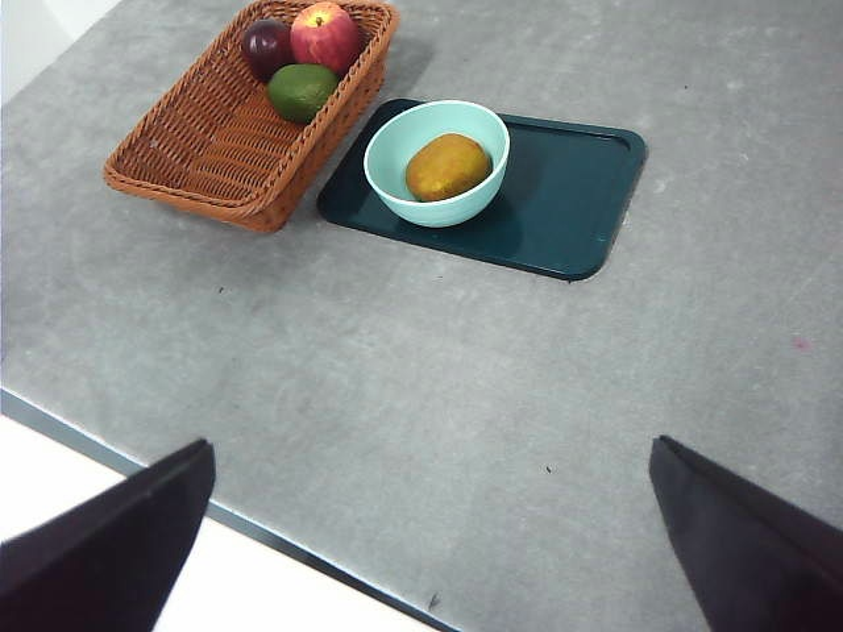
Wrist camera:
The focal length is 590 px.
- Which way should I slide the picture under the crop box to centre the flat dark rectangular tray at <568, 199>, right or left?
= left
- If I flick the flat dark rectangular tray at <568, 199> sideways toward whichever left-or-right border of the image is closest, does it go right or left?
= right
